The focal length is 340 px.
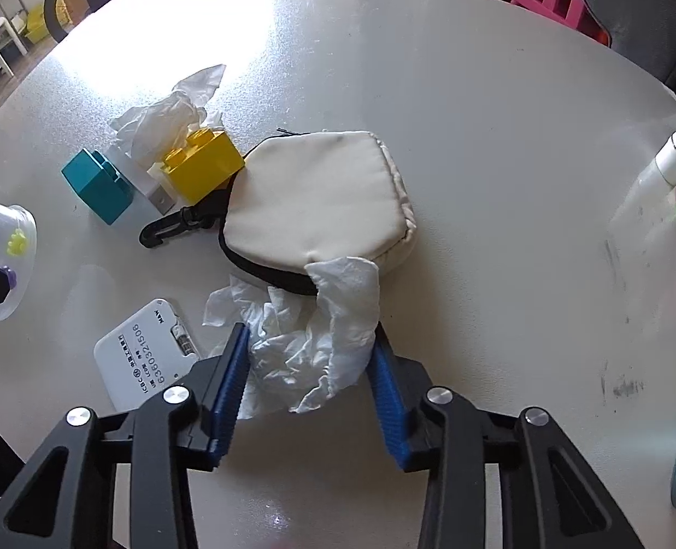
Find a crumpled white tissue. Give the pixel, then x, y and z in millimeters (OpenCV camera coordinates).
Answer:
[175, 118], at (-81, -78, 142)

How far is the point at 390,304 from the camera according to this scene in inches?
5.43

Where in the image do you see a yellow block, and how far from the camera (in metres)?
(203, 164), 0.132 metres

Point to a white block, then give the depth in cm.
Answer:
(156, 194), 14.1 cm

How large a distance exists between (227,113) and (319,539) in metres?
0.227

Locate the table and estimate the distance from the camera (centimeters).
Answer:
(470,115), 18.0 centimeters

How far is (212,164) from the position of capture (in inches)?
5.30

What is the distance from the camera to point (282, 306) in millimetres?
119

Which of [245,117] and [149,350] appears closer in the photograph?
[149,350]

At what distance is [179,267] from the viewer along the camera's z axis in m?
0.144

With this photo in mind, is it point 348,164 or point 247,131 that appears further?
point 247,131

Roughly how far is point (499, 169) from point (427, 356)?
110 millimetres

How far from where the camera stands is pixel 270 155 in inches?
5.75

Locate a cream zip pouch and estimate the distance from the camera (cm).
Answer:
(323, 202), 12.9 cm

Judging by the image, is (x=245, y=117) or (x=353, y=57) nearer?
(x=245, y=117)

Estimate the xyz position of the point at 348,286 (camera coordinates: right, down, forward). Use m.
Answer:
(0.003, 0.004, 0.104)

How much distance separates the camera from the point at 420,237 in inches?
5.86

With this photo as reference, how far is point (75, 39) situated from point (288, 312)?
49.2cm

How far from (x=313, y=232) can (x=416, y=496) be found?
11.1cm

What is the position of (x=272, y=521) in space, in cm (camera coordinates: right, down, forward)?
(-2.3, 9.9, 10.5)

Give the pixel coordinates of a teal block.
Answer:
[99, 189]

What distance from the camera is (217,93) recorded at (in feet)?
0.619

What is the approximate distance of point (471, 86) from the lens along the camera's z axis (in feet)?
0.627
